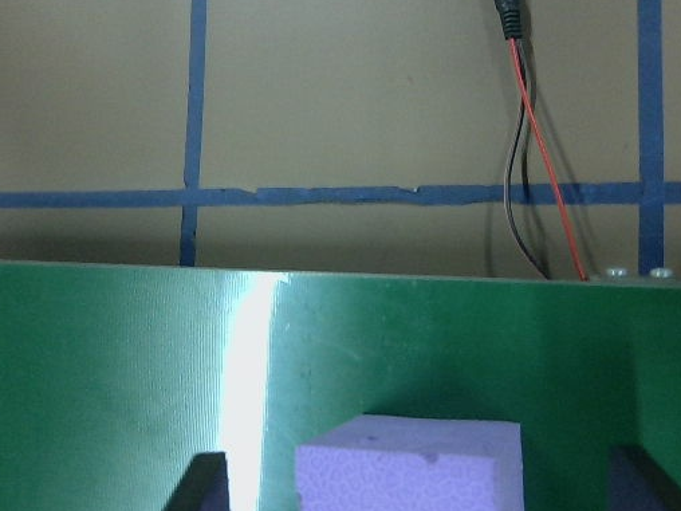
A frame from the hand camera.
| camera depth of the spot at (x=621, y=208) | 27.2 cm |
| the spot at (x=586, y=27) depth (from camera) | 28.0 cm |
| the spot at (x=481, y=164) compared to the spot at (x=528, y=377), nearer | The spot at (x=528, y=377) |
